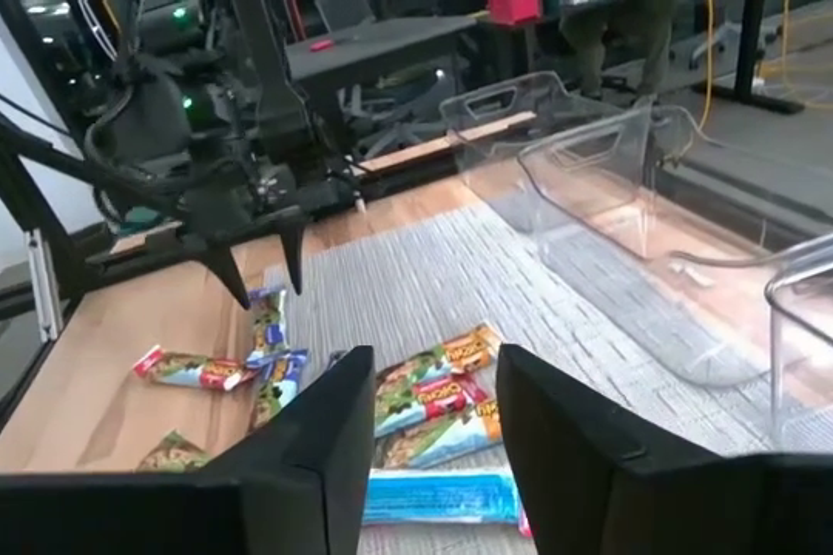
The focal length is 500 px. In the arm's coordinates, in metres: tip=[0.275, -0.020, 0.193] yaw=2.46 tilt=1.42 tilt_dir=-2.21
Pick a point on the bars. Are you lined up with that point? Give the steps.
Bars: pixel (424, 392)
Going straight down, the gripper lands: below the picture
Gap right in the picture ≈ -0.034 m
Gap up in the picture ≈ 0.188 m
Picture right, in the arm's axes = (cos(yaw), sin(yaw)) = (cos(2.46), sin(2.46)) = (-0.777, 0.630)
Picture up, in the arm's axes = (-sin(yaw), cos(yaw)) = (-0.630, -0.777)
Move = gap right * picture right + gap up * picture up = -0.034 * (-0.777, 0.630) + 0.188 * (-0.630, -0.777) = (-0.092, -0.167) m
Goal = tip + move = (0.275, -0.020) + (-0.092, -0.167) = (0.183, -0.187) m
Distance to move = sqrt((-0.092)^2 + (-0.167)^2) = 0.191 m
Lined up (within 0.02 m)? 0.191 >= 0.02, so no
